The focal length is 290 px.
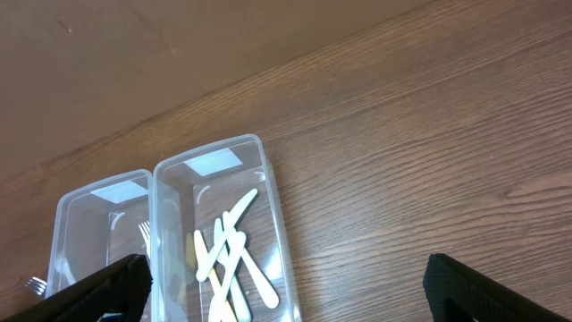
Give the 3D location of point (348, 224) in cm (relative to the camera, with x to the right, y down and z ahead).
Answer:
(10.0, 10.1, 45.0)

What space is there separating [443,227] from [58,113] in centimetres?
71.0

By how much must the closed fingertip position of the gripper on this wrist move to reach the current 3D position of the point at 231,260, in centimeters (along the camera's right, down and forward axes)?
(-8.2, 12.6, 36.7)

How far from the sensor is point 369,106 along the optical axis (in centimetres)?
51.2

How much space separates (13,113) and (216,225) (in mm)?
433

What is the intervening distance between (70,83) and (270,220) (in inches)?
16.70

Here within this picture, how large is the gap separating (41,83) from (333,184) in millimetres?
524

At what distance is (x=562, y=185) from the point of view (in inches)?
15.35

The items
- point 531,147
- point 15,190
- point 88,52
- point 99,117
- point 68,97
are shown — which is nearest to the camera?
point 531,147

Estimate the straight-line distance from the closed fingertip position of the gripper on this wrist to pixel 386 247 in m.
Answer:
0.374

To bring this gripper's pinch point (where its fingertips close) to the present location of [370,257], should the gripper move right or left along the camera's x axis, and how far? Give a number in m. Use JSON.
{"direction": "right", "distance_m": 0.128}

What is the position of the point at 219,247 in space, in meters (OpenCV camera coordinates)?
(-0.106, 0.145, 0.479)

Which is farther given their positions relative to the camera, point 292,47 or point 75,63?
point 292,47

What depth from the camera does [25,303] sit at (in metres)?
0.558

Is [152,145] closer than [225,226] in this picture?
No

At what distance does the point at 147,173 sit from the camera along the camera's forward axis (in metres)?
0.469

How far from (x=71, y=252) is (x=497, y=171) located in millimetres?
689

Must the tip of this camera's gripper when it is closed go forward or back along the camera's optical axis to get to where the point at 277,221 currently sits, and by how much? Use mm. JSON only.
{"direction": "forward", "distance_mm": 363}

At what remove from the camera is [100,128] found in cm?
63.3

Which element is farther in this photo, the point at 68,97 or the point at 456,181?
the point at 68,97

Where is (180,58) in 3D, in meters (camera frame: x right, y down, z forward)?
(-0.186, -0.183, 0.522)

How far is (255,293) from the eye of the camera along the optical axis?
17.67 inches

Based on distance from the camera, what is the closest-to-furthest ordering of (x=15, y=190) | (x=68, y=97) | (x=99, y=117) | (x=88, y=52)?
1. (x=88, y=52)
2. (x=68, y=97)
3. (x=99, y=117)
4. (x=15, y=190)

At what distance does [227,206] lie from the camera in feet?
1.693

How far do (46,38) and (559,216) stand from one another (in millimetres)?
753

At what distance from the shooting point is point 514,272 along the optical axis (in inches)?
14.60

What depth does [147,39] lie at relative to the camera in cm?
46.8
